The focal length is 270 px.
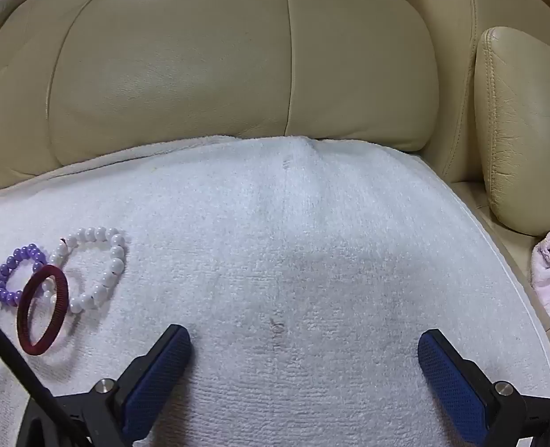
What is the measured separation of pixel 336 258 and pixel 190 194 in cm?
11.2

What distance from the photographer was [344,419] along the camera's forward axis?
80 millimetres

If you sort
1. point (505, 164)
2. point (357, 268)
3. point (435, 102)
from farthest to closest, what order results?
point (435, 102) → point (505, 164) → point (357, 268)

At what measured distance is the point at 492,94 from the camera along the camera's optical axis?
0.226m

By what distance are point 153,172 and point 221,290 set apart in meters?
0.144

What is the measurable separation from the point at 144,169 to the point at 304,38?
0.204 m

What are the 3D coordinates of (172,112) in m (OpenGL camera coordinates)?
(-0.102, 0.111, -0.242)

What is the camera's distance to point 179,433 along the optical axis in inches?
3.03

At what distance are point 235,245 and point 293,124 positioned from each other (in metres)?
0.163

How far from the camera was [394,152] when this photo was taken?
0.270 meters

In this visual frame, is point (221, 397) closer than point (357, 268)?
Yes

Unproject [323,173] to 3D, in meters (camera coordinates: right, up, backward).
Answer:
(0.037, 0.039, -0.209)

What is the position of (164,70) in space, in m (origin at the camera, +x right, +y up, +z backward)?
(-0.113, 0.154, -0.226)

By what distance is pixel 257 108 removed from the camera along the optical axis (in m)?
0.251

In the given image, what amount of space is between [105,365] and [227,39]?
281mm

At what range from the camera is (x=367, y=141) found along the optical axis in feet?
0.956

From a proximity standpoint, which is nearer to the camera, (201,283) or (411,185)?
(201,283)

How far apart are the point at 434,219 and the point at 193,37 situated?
0.277 metres

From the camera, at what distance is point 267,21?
0.227 meters

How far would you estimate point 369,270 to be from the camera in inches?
5.38

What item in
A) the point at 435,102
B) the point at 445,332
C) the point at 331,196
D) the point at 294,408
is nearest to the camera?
the point at 294,408

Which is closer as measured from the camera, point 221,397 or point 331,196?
point 221,397

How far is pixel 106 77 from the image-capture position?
0.713 feet
